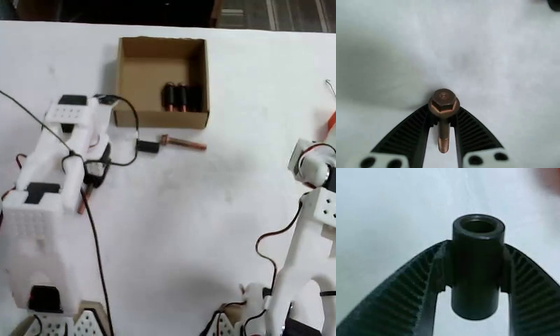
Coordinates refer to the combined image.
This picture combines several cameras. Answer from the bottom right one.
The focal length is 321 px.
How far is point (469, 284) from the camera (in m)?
0.134
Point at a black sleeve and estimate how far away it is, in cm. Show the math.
Pixel: (477, 280)
Endpoints: (478, 320), (483, 214)
Size in the image = √((483 - 478)² + (320 - 214)²) = 106 px
Physical size ≈ 4.7 cm
Depth = focal length × physical size / size in the image = 321 × 4.7 / 106 = 14.2 cm
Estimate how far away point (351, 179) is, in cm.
24.8
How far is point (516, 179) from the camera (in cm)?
24.6
